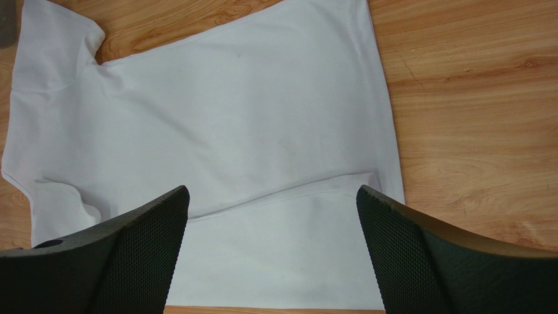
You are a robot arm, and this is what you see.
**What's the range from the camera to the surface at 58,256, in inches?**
2.4

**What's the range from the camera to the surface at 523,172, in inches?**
8.7

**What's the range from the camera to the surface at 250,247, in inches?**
12.5

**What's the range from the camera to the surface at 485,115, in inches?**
9.0

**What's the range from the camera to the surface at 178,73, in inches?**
13.3

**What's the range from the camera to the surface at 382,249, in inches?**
4.5

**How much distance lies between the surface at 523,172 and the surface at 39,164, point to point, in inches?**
24.6

